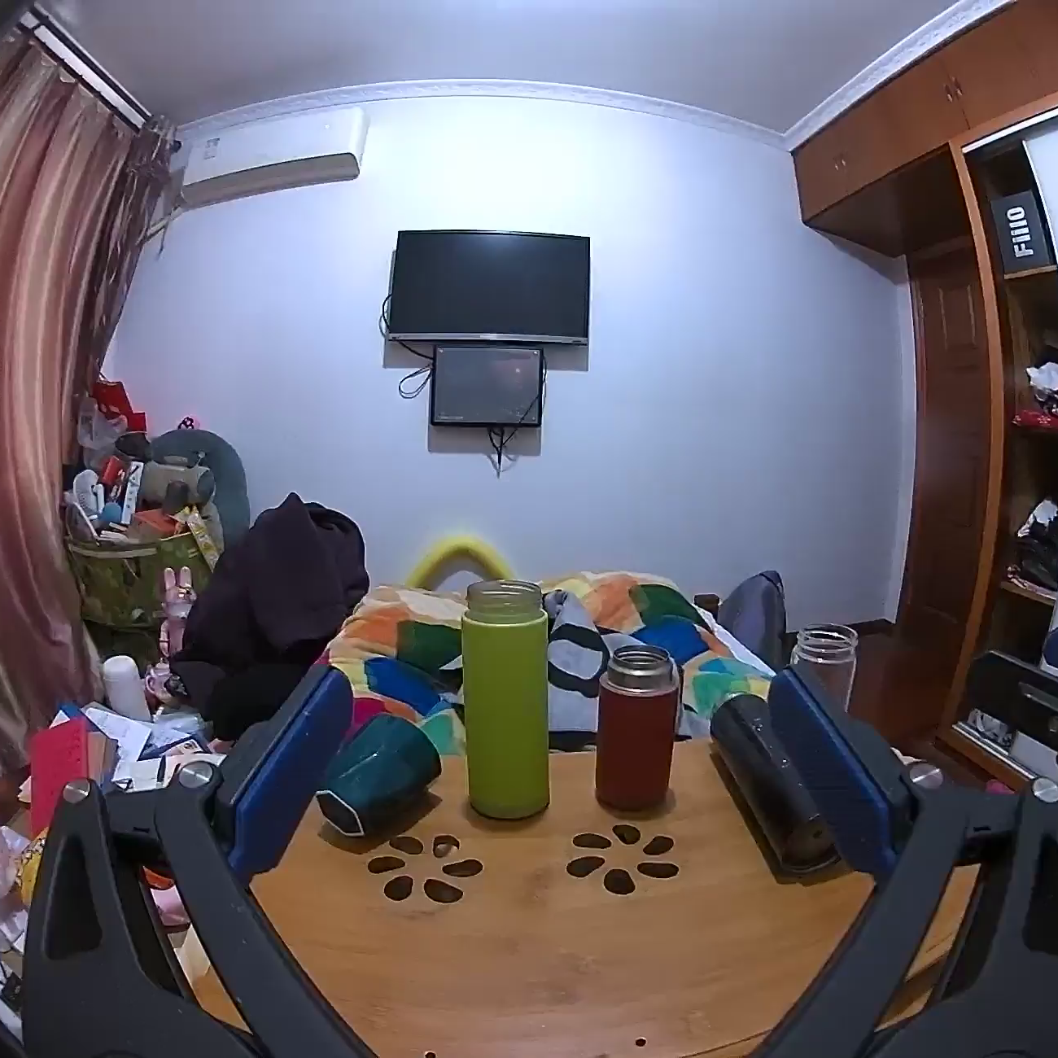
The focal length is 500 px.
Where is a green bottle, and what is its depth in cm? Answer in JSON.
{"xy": [504, 626], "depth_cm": 33.0}
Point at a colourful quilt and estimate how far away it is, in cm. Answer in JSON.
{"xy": [400, 644], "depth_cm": 86.0}
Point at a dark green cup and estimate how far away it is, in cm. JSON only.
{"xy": [387, 766], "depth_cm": 31.6}
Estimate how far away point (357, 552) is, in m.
1.107
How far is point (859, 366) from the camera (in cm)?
206.8
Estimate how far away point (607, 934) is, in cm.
21.9
